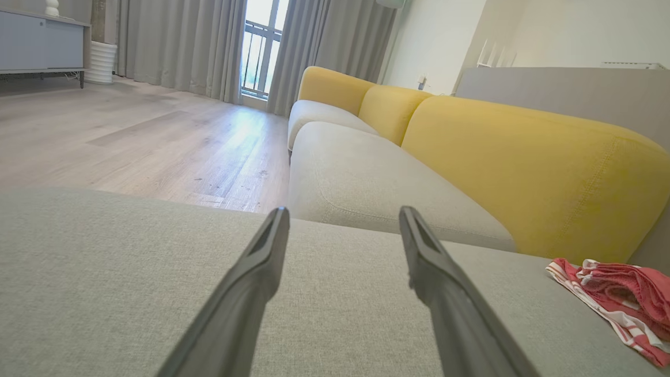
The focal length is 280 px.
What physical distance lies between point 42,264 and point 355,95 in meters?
2.72

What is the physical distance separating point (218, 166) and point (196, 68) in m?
2.40

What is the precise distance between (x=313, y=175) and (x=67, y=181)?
3.024 ft

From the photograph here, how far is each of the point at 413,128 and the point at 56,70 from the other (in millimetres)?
2485

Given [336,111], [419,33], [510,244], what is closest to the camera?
[510,244]

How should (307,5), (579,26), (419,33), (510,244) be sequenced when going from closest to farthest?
(510,244) < (579,26) < (419,33) < (307,5)

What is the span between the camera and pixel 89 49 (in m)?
2.22

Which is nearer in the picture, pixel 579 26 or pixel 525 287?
pixel 525 287

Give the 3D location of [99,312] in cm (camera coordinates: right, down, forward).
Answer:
(-16.9, 8.9, 19.7)

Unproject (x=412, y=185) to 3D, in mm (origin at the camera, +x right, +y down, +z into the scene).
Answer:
(215, -7, 780)

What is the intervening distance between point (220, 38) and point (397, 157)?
9.971 feet

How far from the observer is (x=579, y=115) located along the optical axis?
3.181 ft

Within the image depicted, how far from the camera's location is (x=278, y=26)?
3.41m

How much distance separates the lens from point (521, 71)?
4.226 ft

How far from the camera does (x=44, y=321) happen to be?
0.18 m

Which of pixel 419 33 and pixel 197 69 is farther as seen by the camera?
pixel 197 69

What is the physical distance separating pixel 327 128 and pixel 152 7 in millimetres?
3022

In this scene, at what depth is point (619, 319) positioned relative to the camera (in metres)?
0.34

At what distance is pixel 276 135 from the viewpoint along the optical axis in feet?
8.33

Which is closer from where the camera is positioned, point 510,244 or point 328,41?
point 510,244

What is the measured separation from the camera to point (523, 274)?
16.83 inches

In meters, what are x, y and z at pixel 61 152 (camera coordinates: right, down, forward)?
(-1.167, -0.154, 1.183)

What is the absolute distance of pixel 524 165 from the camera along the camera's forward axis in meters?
0.80
